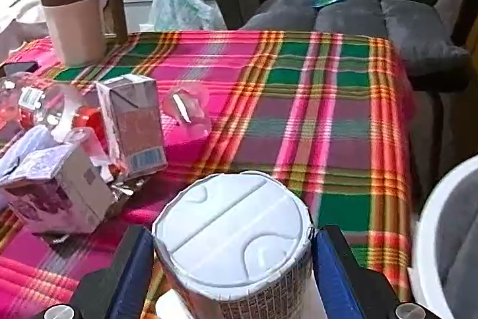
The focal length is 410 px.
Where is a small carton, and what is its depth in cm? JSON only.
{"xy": [133, 127], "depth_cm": 29.2}
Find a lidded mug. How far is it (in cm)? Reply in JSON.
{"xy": [74, 15], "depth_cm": 48.4}
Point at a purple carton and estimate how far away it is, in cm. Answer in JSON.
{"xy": [61, 190], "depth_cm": 23.6}
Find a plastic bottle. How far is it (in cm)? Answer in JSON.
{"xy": [41, 104], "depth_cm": 34.6}
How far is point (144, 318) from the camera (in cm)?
21.5
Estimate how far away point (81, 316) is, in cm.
7.5
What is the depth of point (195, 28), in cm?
100.6
